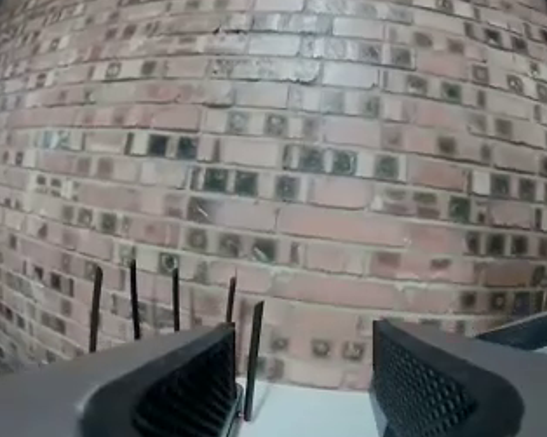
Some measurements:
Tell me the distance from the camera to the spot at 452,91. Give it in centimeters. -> around 42.2 centimetres
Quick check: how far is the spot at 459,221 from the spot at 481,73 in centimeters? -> around 33.0 centimetres
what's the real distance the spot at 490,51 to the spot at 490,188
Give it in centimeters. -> around 32.3 centimetres
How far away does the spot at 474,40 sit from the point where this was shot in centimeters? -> around 40.7 centimetres
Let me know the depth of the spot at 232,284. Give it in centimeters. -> around 43.3 centimetres
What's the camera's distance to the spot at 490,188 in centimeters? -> around 41.3 centimetres
